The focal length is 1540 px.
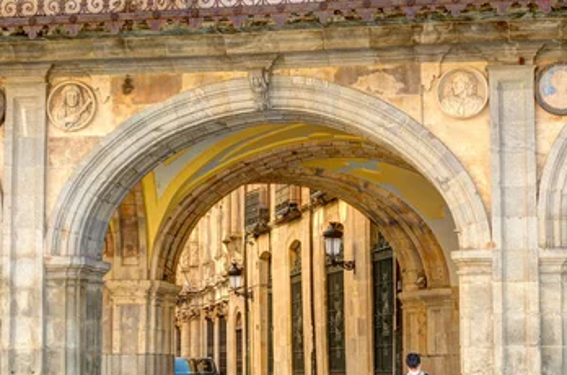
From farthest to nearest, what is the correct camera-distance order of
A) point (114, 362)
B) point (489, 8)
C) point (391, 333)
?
1. point (391, 333)
2. point (114, 362)
3. point (489, 8)

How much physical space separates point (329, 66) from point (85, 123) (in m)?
2.54

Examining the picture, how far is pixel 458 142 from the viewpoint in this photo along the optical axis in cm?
1480

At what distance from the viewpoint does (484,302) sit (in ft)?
47.9

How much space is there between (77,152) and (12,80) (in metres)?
1.00

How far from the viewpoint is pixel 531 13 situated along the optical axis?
14219 mm

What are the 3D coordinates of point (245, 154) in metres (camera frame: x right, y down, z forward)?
(-0.50, -0.44, 20.12)

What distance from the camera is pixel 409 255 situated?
23208mm

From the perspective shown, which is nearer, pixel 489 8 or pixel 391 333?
pixel 489 8

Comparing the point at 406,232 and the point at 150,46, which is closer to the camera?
the point at 150,46

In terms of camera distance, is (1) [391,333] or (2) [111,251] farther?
(1) [391,333]

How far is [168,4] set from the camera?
15.2 m

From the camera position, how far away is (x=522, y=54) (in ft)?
48.2

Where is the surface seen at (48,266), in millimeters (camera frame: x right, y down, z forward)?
(-2358, 791, 15320)

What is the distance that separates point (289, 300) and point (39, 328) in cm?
1675

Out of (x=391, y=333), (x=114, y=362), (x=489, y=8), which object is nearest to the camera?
(x=489, y=8)

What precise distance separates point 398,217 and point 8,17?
9.60m

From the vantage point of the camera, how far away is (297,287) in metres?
31.3

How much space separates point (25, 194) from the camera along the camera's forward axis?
50.6 ft

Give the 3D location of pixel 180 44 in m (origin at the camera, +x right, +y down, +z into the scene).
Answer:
(-1.02, -1.41, 15.14)

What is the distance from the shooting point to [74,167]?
15.4 metres

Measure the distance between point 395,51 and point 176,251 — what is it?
692 centimetres

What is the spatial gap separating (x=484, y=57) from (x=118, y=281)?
7323 mm
